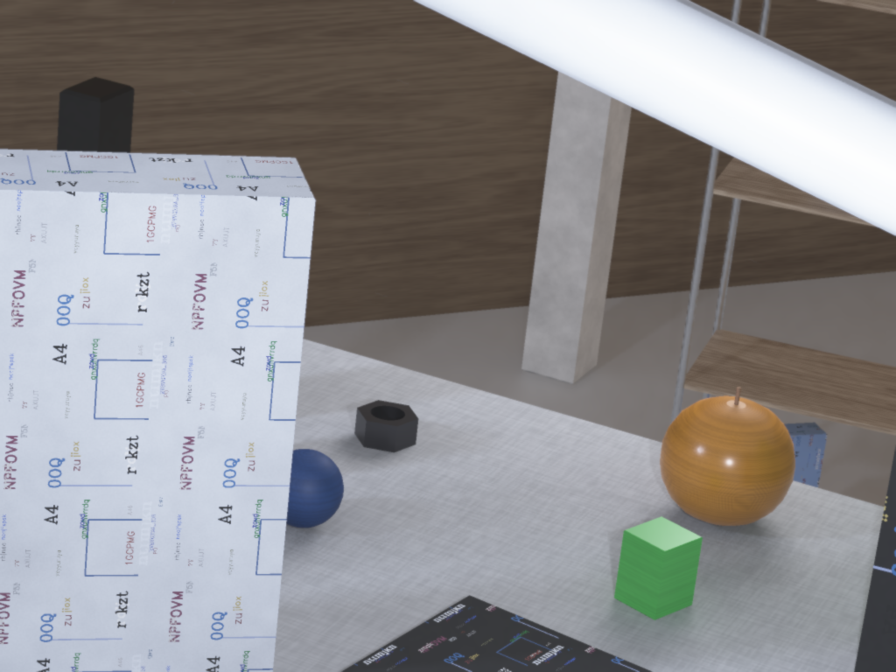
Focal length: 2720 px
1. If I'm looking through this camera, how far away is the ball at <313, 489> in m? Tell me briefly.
Maybe 1.45 metres.
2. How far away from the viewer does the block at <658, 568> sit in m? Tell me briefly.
The block at <658, 568> sits about 1.41 metres away.
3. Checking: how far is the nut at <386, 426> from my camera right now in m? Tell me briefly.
The camera is 1.57 metres from the nut at <386, 426>.
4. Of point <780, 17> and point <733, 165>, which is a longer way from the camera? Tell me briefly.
Point <780, 17> is deeper.
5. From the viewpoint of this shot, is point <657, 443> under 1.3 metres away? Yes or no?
no
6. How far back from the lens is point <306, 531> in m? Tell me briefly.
Point <306, 531> sits about 1.47 metres away.
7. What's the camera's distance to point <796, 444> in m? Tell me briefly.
About 3.44 metres from the camera.
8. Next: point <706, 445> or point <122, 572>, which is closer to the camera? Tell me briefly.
Pretty sure it's point <122, 572>.
